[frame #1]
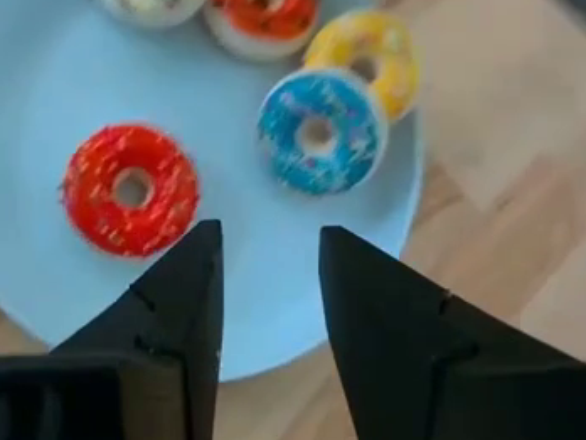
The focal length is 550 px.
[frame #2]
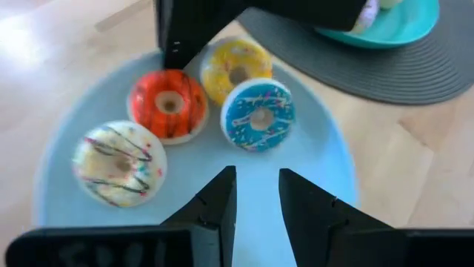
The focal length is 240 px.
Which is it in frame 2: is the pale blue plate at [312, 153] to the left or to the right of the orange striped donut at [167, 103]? right
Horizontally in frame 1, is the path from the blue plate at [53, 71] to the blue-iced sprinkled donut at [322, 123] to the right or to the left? right
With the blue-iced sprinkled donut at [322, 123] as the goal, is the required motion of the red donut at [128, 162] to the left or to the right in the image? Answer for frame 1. right
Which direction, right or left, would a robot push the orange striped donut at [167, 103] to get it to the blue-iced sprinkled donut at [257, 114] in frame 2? right
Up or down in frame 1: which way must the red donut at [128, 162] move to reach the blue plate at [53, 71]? up
